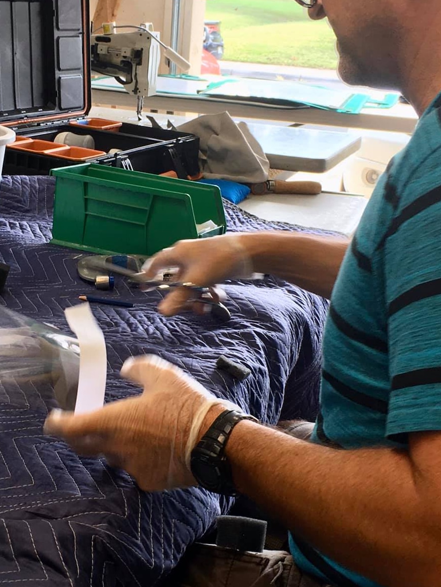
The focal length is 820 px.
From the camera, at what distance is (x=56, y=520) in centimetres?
68

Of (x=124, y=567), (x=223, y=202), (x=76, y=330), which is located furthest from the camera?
(x=223, y=202)

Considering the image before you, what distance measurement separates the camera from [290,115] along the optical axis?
113 inches

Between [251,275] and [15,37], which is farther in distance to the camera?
[15,37]

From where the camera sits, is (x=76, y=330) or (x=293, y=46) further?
(x=293, y=46)

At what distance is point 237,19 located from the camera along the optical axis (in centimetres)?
457

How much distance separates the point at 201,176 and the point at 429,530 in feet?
4.80

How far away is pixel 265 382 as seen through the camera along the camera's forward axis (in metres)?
1.12

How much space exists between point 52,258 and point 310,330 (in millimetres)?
438

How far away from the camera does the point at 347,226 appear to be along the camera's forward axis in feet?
5.90

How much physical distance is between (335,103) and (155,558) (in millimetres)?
2411

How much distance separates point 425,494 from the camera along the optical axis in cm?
59

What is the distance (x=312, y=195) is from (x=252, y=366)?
3.48 feet

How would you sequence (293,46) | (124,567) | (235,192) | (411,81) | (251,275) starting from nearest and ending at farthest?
(124,567) → (411,81) → (251,275) → (235,192) → (293,46)

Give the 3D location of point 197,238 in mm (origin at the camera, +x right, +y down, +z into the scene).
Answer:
(-37, -88, 1309)

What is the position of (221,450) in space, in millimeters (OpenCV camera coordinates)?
(0, 142, 739)

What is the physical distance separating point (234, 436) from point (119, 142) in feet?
4.13

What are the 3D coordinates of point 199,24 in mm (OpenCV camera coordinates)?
(-105, -1355, 4147)

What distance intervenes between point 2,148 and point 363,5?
0.50 metres

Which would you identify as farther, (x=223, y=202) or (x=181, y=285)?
(x=223, y=202)

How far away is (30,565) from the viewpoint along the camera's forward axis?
0.63m

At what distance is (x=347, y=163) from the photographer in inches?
118

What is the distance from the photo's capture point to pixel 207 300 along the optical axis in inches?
46.5
